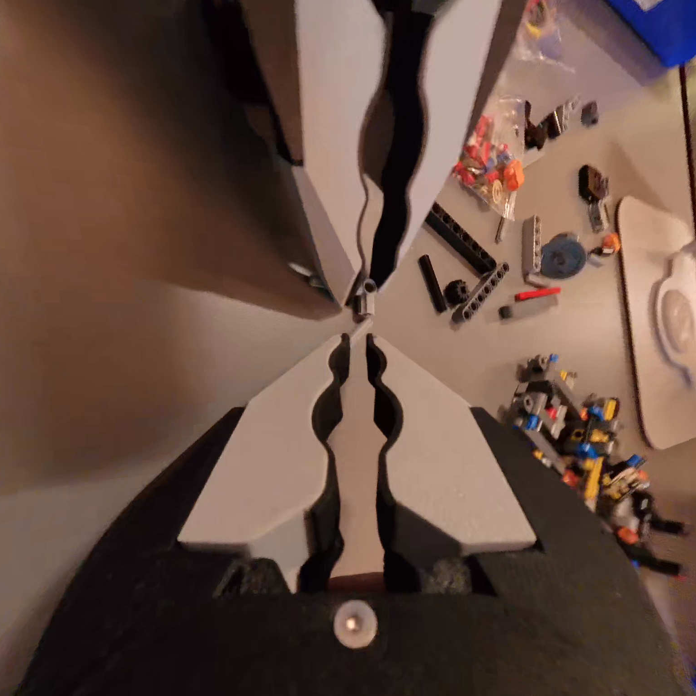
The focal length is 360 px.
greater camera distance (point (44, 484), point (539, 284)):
Point (539, 284).
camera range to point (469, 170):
22 centimetres.
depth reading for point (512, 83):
26 centimetres.
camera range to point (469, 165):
22 centimetres.
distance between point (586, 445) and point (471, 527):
18 centimetres.
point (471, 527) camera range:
6 centimetres.
